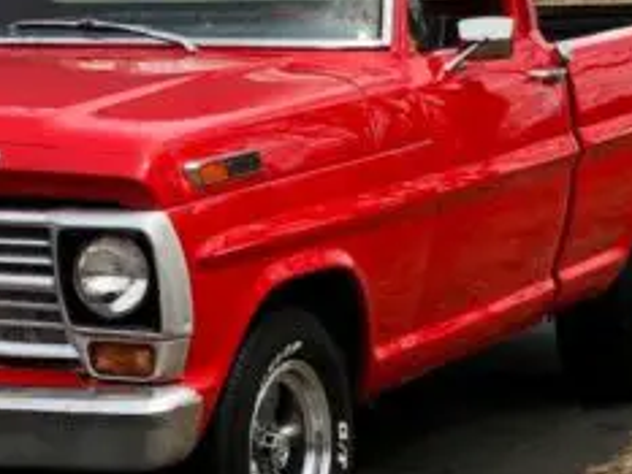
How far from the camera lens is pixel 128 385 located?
4794mm

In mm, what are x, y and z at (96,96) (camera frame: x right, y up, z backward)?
(-543, 349, -5134)

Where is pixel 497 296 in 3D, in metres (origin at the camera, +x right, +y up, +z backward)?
(0.55, -0.18, -6.47)

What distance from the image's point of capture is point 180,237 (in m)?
4.73

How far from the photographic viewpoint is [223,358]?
498 centimetres

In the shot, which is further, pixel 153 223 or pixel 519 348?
pixel 519 348

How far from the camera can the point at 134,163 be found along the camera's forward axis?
465cm

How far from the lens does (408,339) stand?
593cm

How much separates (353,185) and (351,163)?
57 millimetres

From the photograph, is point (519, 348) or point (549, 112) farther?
point (519, 348)

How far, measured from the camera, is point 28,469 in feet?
15.9

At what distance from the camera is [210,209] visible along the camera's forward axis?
15.9 ft

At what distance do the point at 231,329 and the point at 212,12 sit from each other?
1.32 meters

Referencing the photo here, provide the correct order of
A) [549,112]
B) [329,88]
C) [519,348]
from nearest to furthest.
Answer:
[329,88]
[549,112]
[519,348]

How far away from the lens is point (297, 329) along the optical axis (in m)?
5.30

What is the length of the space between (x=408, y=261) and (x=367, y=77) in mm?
529

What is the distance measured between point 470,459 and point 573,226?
84cm

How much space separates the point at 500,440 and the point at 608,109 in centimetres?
117

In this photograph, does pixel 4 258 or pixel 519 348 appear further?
pixel 519 348

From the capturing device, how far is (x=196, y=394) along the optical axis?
15.9 feet

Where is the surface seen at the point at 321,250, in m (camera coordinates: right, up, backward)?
(0.01, -0.03, -5.33)

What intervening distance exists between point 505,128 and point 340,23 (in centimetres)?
72

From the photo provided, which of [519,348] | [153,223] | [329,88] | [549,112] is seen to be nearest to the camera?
[153,223]
